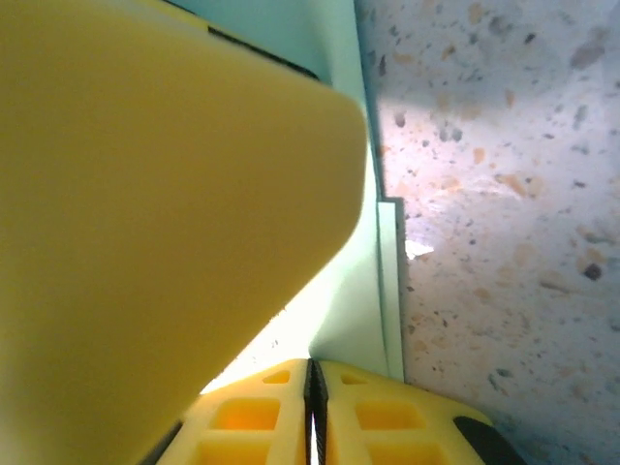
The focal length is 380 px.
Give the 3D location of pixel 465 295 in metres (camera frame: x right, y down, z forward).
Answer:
(0.026, 0.010, 0.065)

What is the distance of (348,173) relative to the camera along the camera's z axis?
0.132 feet

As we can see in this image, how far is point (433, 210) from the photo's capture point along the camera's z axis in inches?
2.55

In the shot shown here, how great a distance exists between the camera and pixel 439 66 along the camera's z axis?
5.8 cm

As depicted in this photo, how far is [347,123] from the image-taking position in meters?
0.038

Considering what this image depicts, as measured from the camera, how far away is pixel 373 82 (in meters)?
0.066

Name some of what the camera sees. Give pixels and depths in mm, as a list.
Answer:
- paper [358,291]: 81 mm

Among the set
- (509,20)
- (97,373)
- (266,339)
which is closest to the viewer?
(97,373)

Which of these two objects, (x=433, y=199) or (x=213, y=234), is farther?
(x=433, y=199)

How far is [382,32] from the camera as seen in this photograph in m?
0.062

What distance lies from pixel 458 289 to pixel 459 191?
1.7cm

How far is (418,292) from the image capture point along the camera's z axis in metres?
0.071

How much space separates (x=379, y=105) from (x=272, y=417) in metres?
0.060

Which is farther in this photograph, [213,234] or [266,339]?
[266,339]

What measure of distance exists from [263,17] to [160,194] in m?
0.069

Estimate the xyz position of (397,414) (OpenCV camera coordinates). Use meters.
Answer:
(0.016, 0.033, 0.069)

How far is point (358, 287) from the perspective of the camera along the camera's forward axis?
80 mm
